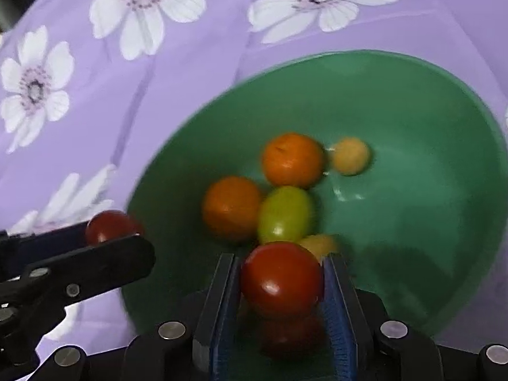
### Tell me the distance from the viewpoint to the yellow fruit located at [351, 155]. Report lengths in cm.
The depth is 23.8 centimeters.

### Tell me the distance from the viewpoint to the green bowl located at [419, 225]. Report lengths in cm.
The depth is 20.1 centimeters.

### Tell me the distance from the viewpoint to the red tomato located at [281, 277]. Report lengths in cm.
The depth is 10.8 centimeters.

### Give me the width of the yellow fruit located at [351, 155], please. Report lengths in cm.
Close to 2.6 centimeters.

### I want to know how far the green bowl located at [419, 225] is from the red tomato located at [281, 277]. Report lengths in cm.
About 12.5 centimeters, straight-line.

